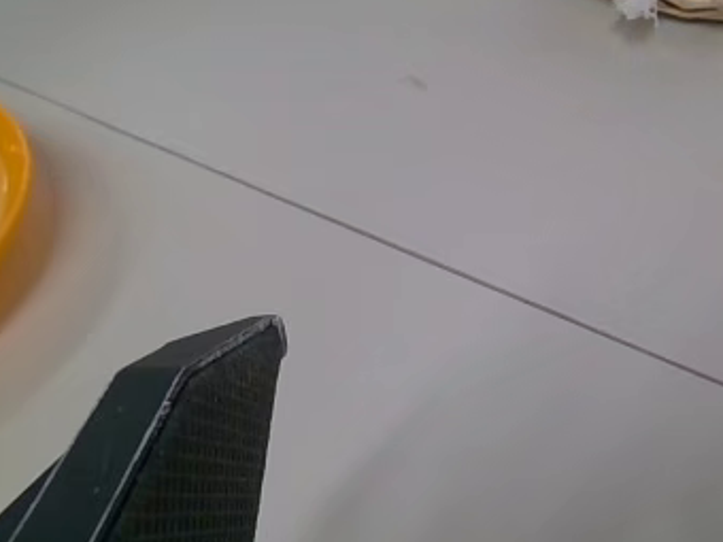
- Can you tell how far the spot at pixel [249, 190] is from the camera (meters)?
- About 0.273 metres.
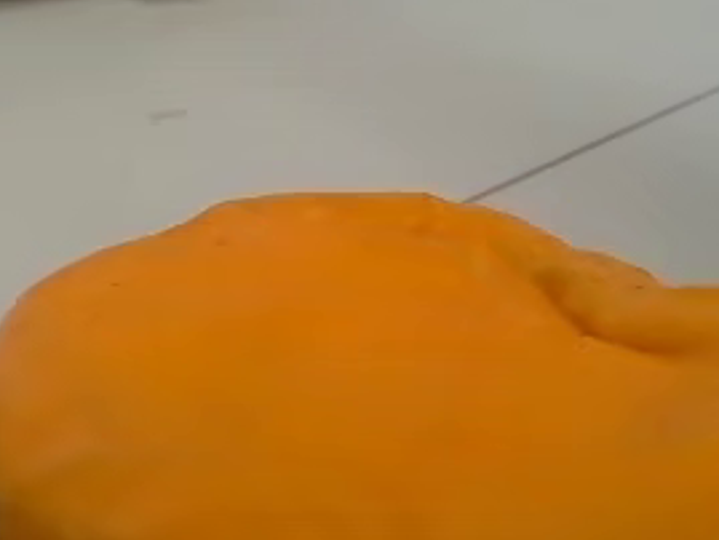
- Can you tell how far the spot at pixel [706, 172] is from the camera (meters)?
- About 0.262 metres.
